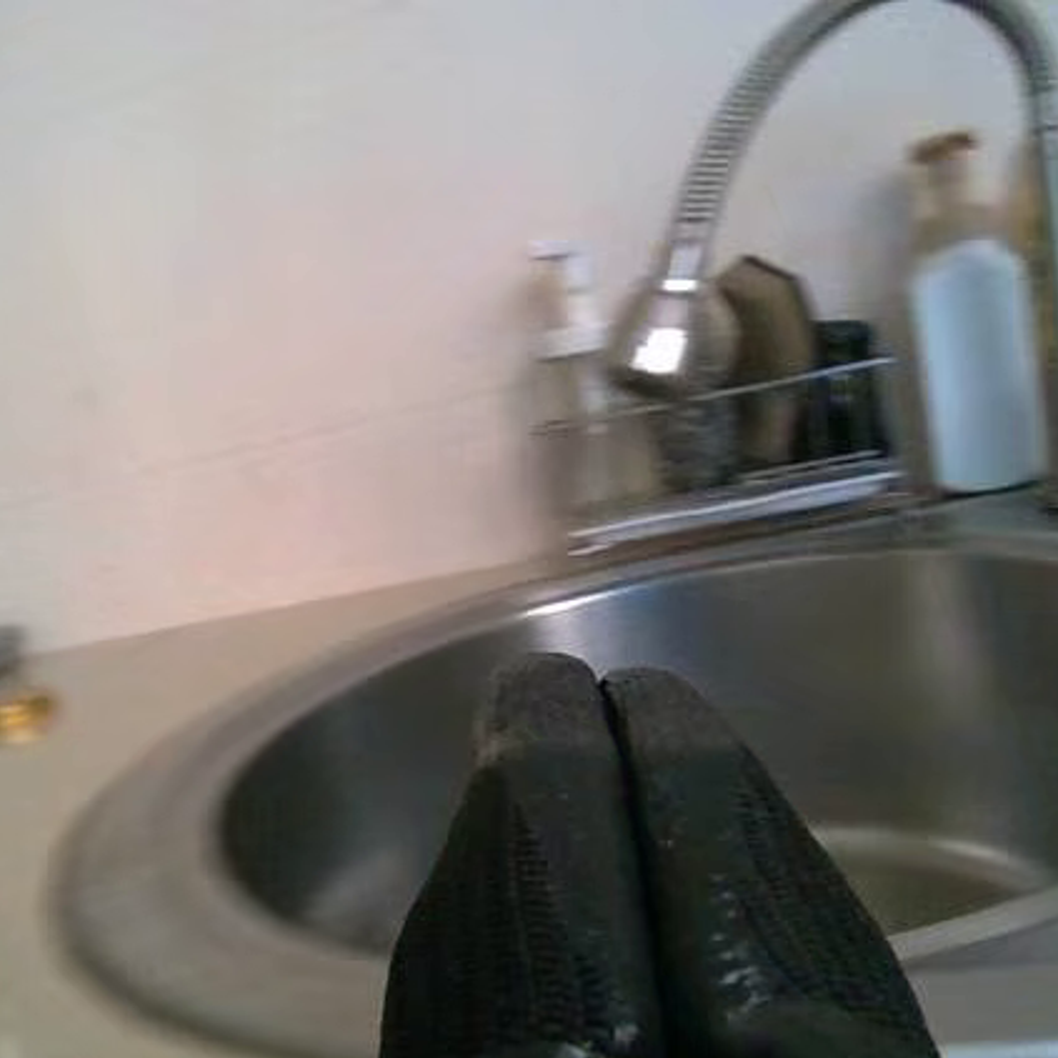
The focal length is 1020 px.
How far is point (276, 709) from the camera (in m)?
0.481
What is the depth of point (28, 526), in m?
0.725
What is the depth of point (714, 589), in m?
0.547
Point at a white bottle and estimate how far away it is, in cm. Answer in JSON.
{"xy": [969, 281], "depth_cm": 53.2}
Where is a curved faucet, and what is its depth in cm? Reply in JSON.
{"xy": [664, 338], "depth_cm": 40.7}
